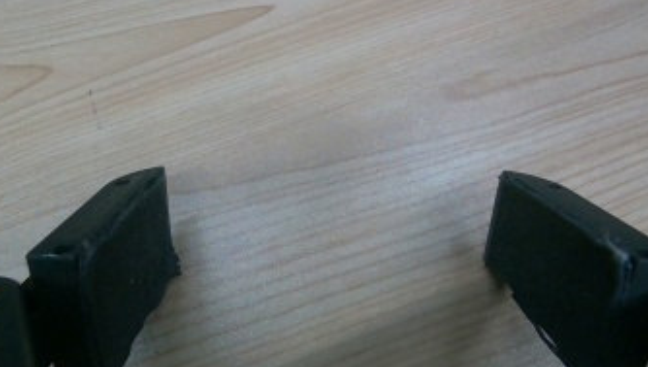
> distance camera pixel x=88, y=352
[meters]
Maybe 0.067 m.
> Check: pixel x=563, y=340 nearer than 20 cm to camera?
yes
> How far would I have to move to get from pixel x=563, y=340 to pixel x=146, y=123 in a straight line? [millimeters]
roughly 135 mm
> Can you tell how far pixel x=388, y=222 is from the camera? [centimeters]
13.9 cm, roughly.
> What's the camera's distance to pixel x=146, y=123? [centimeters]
Close to 14.5 cm.
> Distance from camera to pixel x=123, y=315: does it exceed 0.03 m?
yes
